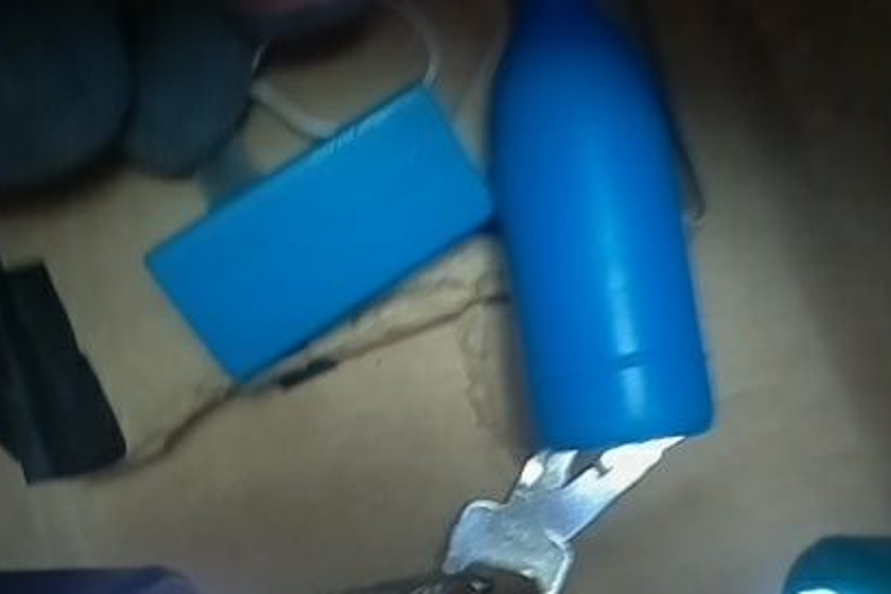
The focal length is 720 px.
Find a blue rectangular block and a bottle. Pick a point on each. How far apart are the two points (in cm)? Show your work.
Blue rectangular block: pixel (280, 263), depth ≈ 13.2 cm
Bottle: pixel (586, 191), depth ≈ 12.0 cm
Difference in the image plane ≈ 5.5 cm
Depth difference = 13.2 - 12.0 = 1.2 cm
Total distance = sqrt(difference in the image plane^2 + depth difference^2) = sqrt(5.5^2 + 1.2^2) = 5.6 cm
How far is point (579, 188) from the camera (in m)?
0.120
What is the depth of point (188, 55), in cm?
12.9
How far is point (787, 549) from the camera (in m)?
0.151
